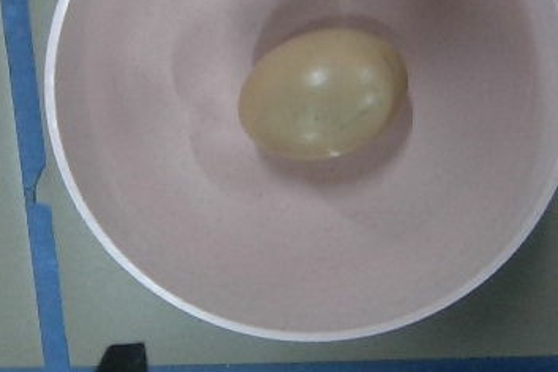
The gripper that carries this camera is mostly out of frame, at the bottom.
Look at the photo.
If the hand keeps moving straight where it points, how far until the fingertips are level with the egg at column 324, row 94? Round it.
Approx. 8 centimeters.

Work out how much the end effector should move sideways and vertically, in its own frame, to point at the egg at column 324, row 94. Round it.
Left by 1 centimeter, then up by 5 centimeters.

